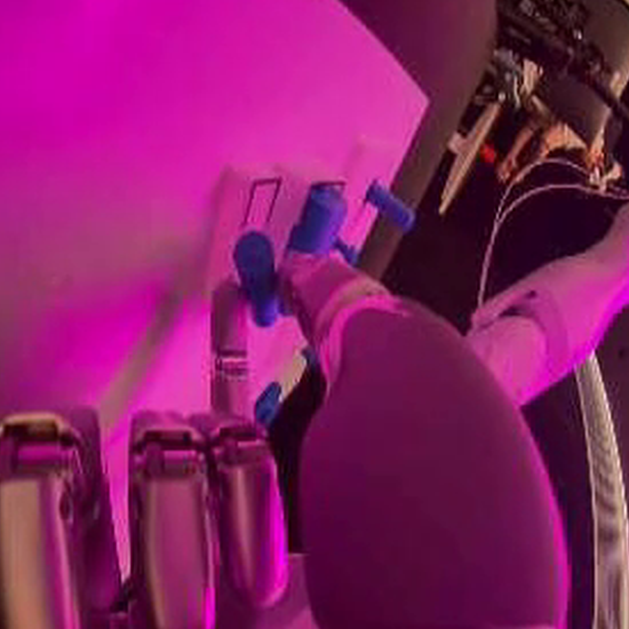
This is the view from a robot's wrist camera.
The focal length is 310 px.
In the comparison between the point at (245, 58) and the point at (122, 129), the closer to the camera is the point at (122, 129).
The distance of the point at (442, 60) from the point at (245, 58) is about 10.9 inches.
When the point at (497, 88) and the point at (99, 380) are compared by distance to the camera, the closer is the point at (99, 380).
From the lens, the point at (490, 314) is about 14.7 inches away.
Given the point at (442, 60) and the point at (184, 387), the farther one from the lens is the point at (442, 60).
As the crow flies, the point at (122, 129) to the point at (490, 314) is 16.4 inches.
The point at (184, 387) and the point at (99, 380) are 2.6 inches apart.
